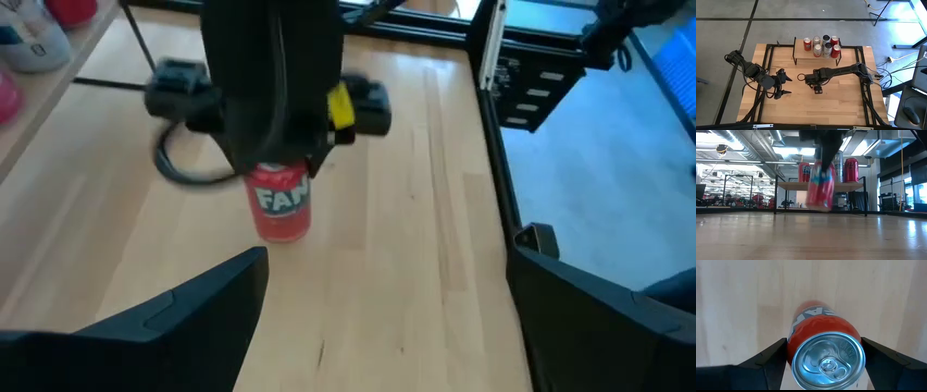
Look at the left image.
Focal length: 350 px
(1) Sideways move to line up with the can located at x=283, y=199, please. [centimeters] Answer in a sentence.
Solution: Centering the tool tip on the can located at x=283, y=199 calls for a sideways translation of 7.7 cm left.
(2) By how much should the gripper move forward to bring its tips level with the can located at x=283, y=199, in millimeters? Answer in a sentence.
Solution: Depth-wise, along the approach, the can located at x=283, y=199 lies in front of the fingers by 226 mm.
